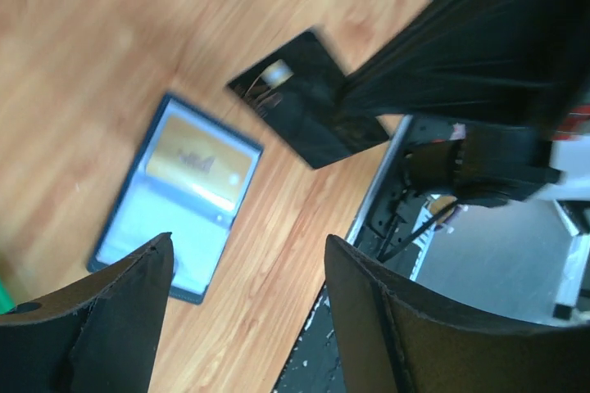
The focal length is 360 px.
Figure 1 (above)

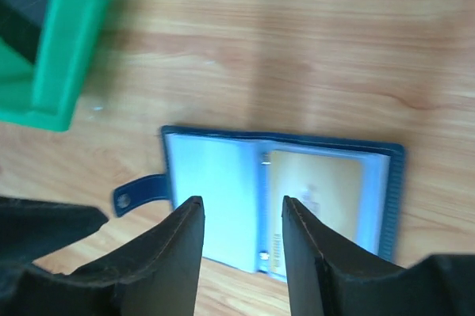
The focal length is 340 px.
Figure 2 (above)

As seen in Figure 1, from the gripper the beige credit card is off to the left.
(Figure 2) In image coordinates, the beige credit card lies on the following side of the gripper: right.
